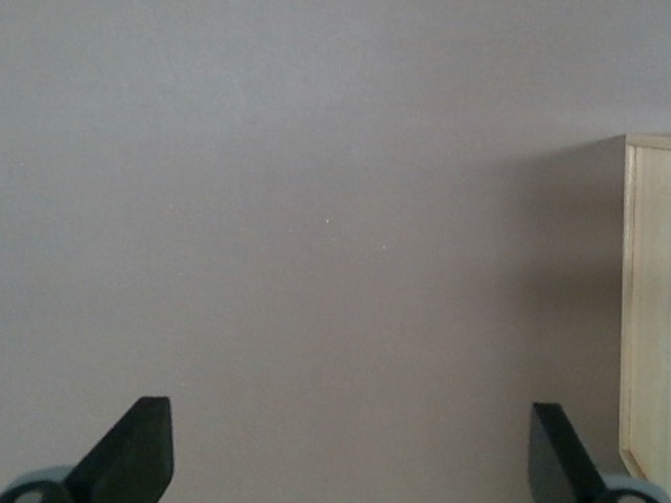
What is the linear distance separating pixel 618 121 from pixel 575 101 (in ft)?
0.157

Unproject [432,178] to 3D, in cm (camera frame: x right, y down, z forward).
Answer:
(10.3, -7.7, 63.0)

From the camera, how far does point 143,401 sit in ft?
0.569

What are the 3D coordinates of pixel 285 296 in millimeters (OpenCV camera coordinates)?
(-54, 48, 684)

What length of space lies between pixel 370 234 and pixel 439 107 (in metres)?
0.153

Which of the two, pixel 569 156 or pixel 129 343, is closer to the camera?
pixel 569 156

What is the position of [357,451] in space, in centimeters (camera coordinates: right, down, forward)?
(2.6, 22.6, 70.6)

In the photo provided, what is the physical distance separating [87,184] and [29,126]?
90 millimetres

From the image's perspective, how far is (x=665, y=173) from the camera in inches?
19.32

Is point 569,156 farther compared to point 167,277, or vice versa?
point 167,277

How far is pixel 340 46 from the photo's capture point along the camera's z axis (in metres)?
0.619

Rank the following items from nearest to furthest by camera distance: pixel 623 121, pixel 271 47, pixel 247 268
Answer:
pixel 623 121
pixel 271 47
pixel 247 268

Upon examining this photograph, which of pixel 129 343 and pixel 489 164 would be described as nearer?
pixel 489 164

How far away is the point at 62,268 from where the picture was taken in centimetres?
72.1

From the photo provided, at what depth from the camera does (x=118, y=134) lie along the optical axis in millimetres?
678

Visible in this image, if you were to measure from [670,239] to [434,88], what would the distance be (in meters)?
0.269

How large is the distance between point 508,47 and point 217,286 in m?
0.403

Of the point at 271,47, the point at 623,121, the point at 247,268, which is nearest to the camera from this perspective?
the point at 623,121

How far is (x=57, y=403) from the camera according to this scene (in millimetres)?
757

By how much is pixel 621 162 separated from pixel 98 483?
59.4 centimetres

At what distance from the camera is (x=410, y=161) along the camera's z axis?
63.0cm

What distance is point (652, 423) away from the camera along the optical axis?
56.1 cm

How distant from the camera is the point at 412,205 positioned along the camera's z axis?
640mm
